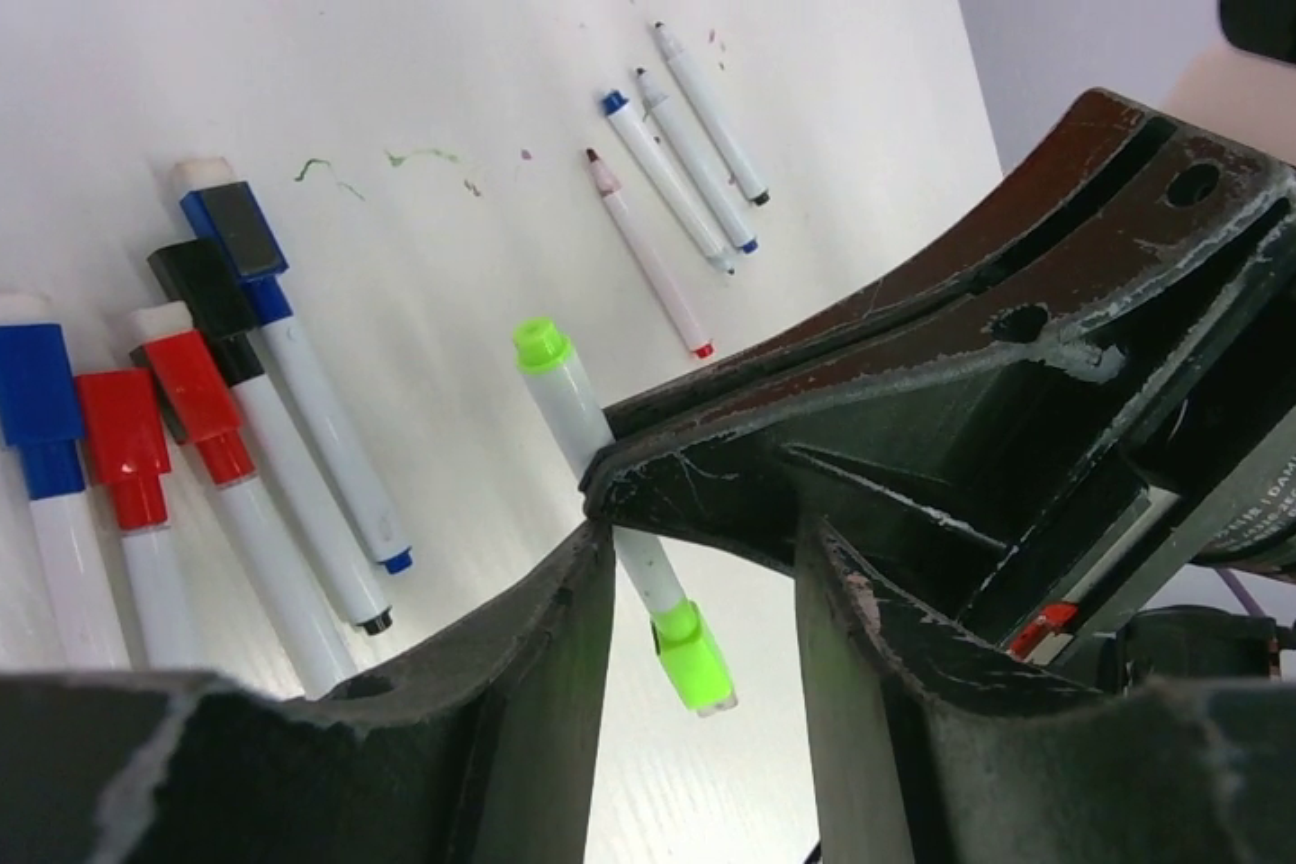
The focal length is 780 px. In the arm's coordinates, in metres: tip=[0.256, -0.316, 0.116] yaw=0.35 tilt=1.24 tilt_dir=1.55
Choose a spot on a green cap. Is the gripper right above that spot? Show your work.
Green cap: pixel (692, 657)
Where the gripper would land: (703, 530)
Error right in the picture: about 0.018 m
Error up in the picture: about -0.026 m
Picture right, in the arm's axes = (cos(yaw), sin(yaw)) = (cos(0.35), sin(0.35)) = (0.939, 0.343)
Picture up, in the arm's axes = (-sin(yaw), cos(yaw)) = (-0.343, 0.939)
Move = error right * picture right + error up * picture up = 0.018 * (0.939, 0.343) + (-0.026) * (-0.343, 0.939) = (0.026, -0.018) m
Goal = tip + move = (0.256, -0.316) + (0.026, -0.018) = (0.282, -0.334) m
Distance to move = sqrt(0.026^2 + (-0.018)^2) = 0.032 m
Lined up (within 0.02 m)? 0.032 >= 0.02, so no
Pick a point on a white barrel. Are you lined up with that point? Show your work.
White barrel: pixel (87, 621)
Where the gripper would land: (703, 530)
Error right in the picture: about -0.079 m
Error up in the picture: about -0.017 m
Picture right, in the arm's axes = (cos(yaw), sin(yaw)) = (cos(0.35), sin(0.35)) = (0.939, 0.343)
Picture up, in the arm's axes = (-sin(yaw), cos(yaw)) = (-0.343, 0.939)
Move = error right * picture right + error up * picture up = -0.079 * (0.939, 0.343) + (-0.017) * (-0.343, 0.939) = (-0.068, -0.043) m
Goal = tip + move = (0.256, -0.316) + (-0.068, -0.043) = (0.188, -0.359) m
Distance to move = sqrt((-0.068)^2 + (-0.043)^2) = 0.080 m
Lined up (within 0.02 m)? 0.080 >= 0.02, so no
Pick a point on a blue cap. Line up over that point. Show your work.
Blue cap: pixel (24, 359)
Where the gripper would land: (703, 530)
Error right in the picture: about -0.095 m
Error up in the picture: about 0.034 m
Picture right, in the arm's axes = (cos(yaw), sin(yaw)) = (cos(0.35), sin(0.35)) = (0.939, 0.343)
Picture up, in the arm's axes = (-sin(yaw), cos(yaw)) = (-0.343, 0.939)
Move = error right * picture right + error up * picture up = -0.095 * (0.939, 0.343) + 0.034 * (-0.343, 0.939) = (-0.101, -0.001) m
Goal = tip + move = (0.256, -0.316) + (-0.101, -0.001) = (0.155, -0.317) m
Distance to move = sqrt((-0.101)^2 + (-0.001)^2) = 0.101 m
Lined up to begin with (within 0.02 m)? 0.101 >= 0.02, so no
